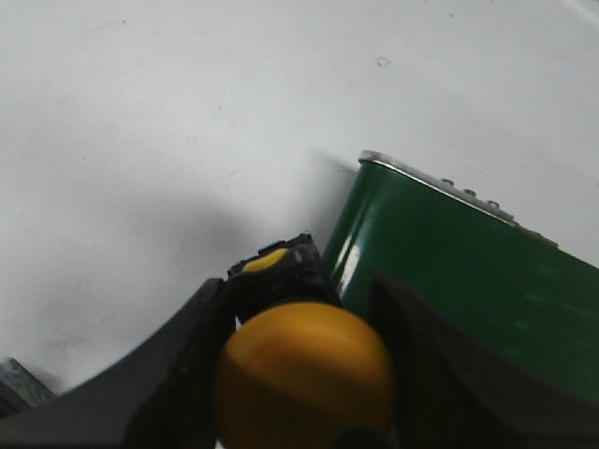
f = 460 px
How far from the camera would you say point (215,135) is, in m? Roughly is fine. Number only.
0.27
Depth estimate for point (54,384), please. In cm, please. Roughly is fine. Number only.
25
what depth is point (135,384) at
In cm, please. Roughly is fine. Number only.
7
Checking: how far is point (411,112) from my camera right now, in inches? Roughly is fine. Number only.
12
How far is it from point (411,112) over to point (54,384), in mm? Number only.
261
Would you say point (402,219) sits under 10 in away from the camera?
yep
